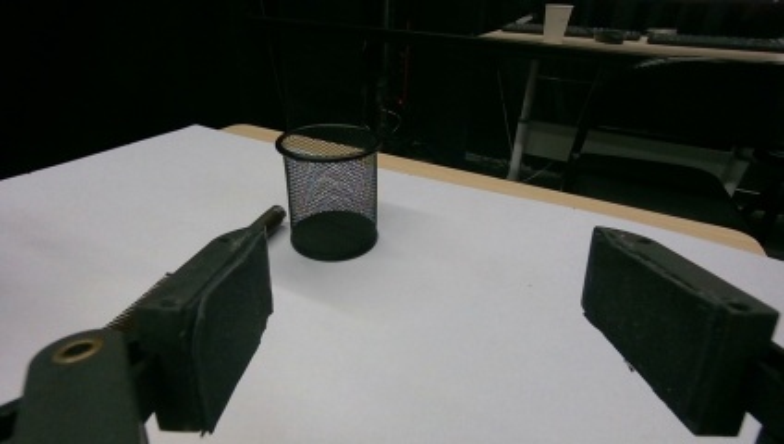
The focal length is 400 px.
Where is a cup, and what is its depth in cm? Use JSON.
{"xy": [330, 161], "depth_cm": 30.6}
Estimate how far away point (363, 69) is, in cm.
162.5
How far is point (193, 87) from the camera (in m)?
1.525
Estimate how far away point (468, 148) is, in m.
2.170
